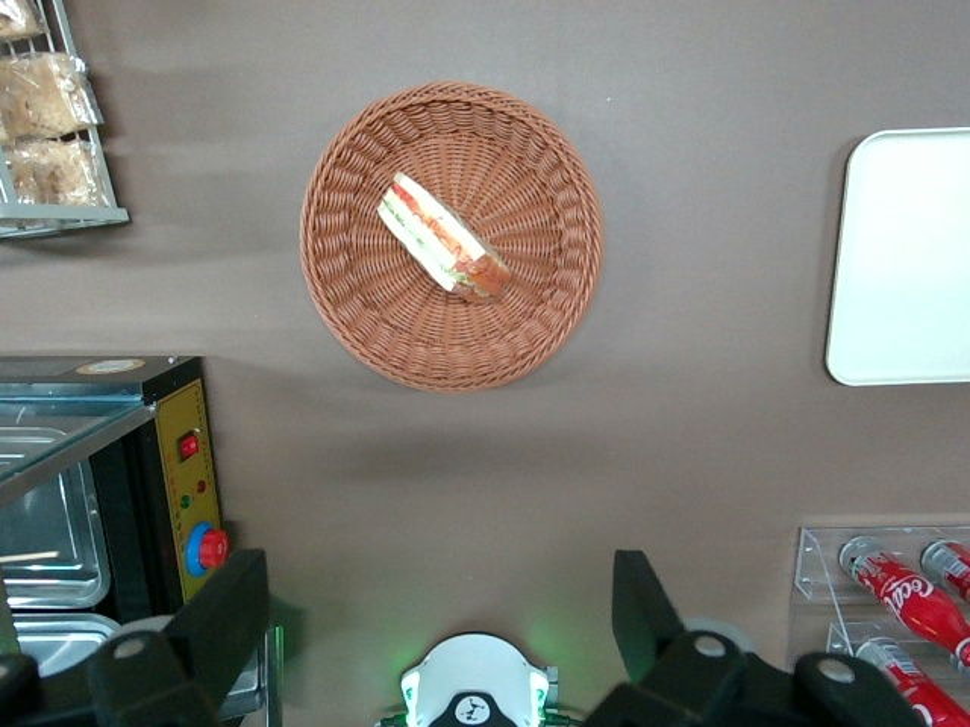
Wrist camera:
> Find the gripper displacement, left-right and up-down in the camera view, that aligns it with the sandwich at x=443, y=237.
26mm left; 110mm up
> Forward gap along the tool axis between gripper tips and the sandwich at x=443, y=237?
about 378mm
